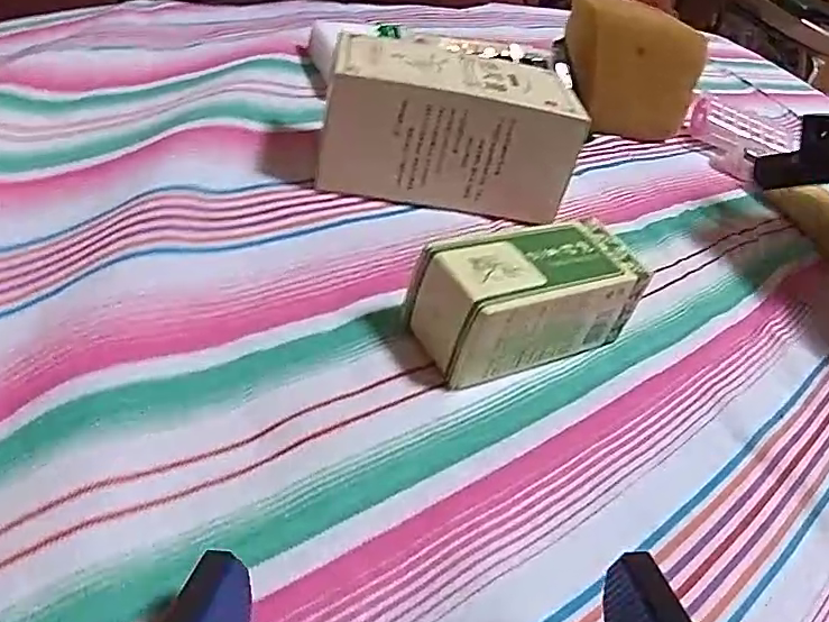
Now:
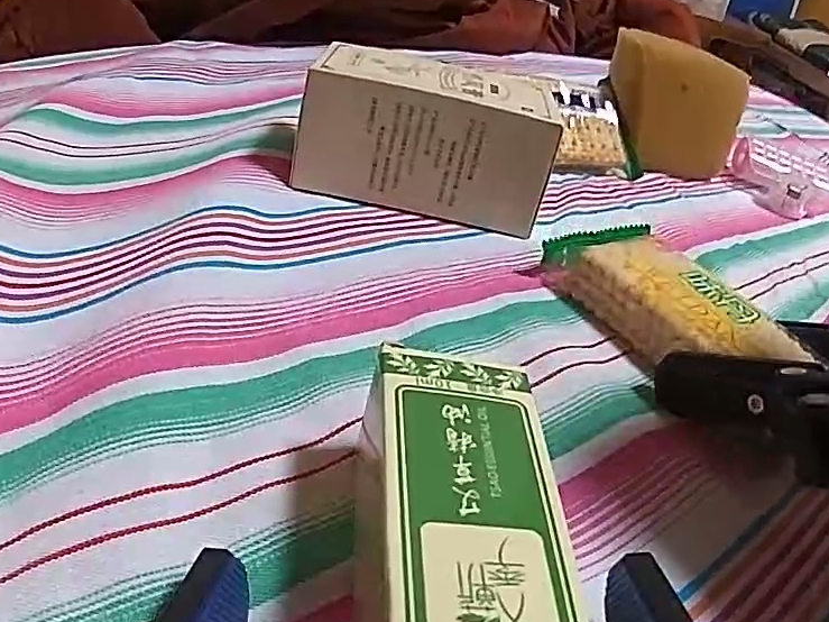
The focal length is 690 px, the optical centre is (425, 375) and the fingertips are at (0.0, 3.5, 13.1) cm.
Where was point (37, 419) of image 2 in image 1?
out of view
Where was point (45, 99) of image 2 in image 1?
out of view
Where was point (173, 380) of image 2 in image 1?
[120, 375]
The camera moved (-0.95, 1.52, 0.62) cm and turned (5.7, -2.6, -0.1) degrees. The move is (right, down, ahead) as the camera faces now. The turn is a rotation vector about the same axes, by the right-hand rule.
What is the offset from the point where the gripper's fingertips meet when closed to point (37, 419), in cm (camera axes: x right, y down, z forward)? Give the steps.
Same point in image 1: out of view, so can't triangulate
Depth by eye ≈ 13.8 cm
Right of the camera ≈ -8.7 cm
Down from the camera ≈ 1.0 cm
Offset = (right, down, depth) − fingertips = (-8.7, 1.0, 13.8) − (0.0, 3.5, 13.1) = (-8.7, -2.5, 0.7) cm
Is that point where the fingertips would close? no
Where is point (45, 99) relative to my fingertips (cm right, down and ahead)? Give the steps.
Same point in image 1: out of view, so can't triangulate
Depth by eye ≈ 25.3 cm
Right of the camera ≈ -16.7 cm
Down from the camera ≈ -12.2 cm
Offset = (right, down, depth) − fingertips = (-16.7, -12.2, 25.3) − (0.0, 3.5, 13.1) = (-16.7, -15.7, 12.2) cm
Is that point where the fingertips would close? no
